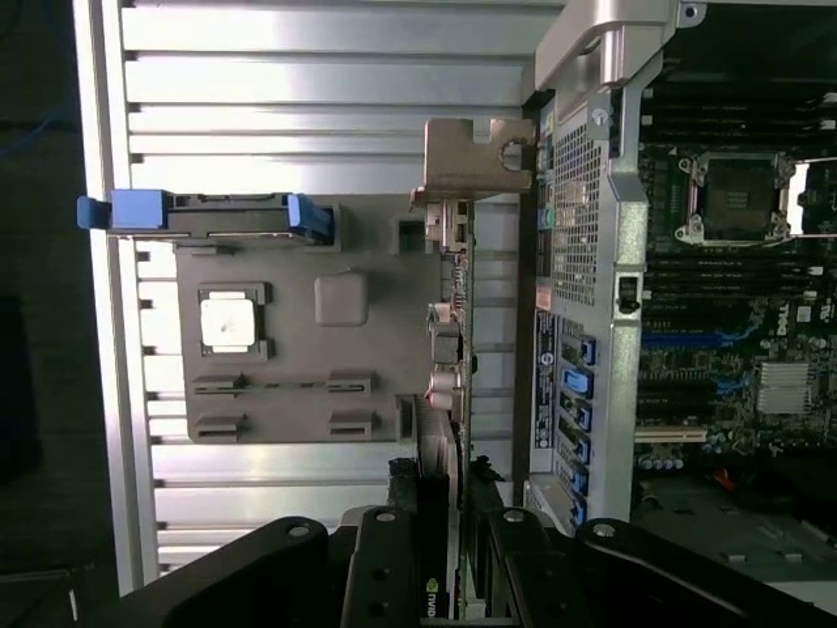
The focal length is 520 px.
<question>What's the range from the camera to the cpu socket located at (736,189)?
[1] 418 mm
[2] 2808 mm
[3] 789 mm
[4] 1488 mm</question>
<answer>[1]</answer>
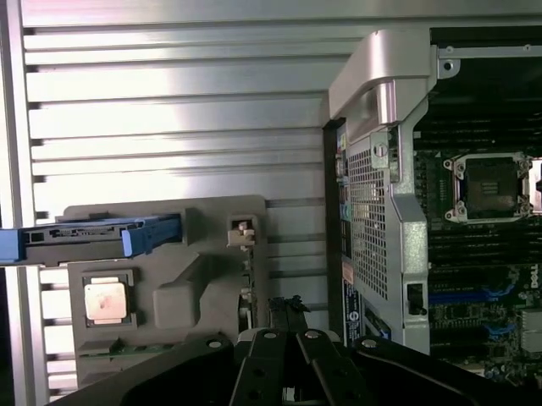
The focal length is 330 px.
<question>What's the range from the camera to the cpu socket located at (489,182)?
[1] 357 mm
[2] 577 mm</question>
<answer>[1]</answer>
